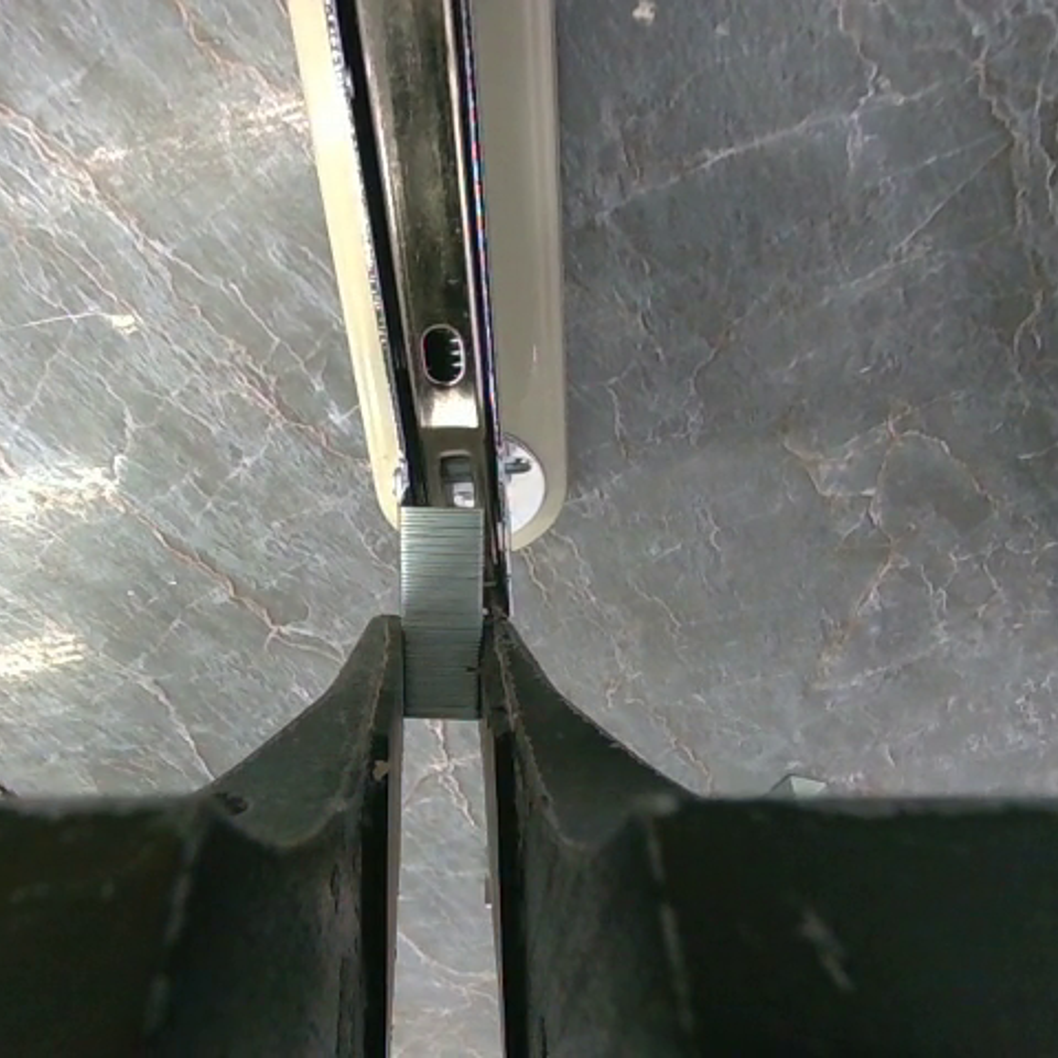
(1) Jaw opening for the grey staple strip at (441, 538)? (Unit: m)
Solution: ~0.012 m
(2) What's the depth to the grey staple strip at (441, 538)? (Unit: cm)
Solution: ~13.0 cm
